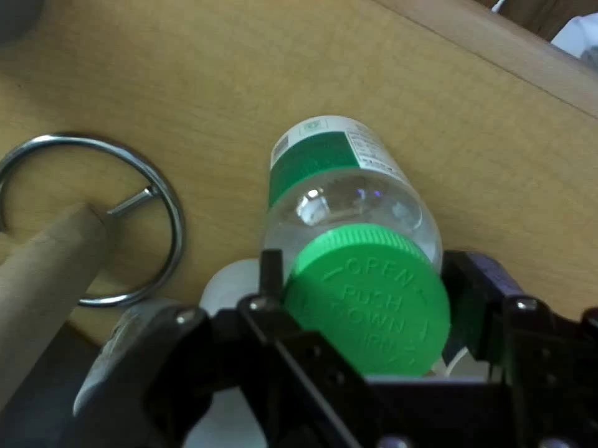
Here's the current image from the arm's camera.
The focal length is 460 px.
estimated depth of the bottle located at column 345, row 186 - 17.8 centimetres.
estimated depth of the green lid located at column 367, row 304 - 14.8 centimetres.
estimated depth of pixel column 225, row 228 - 32.0 centimetres.
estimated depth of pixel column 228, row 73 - 27.6 centimetres.
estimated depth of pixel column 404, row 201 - 17.8 centimetres.
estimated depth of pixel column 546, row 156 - 31.3 centimetres.
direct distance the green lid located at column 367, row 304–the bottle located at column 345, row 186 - 5.1 centimetres.
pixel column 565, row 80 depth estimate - 29.3 centimetres.
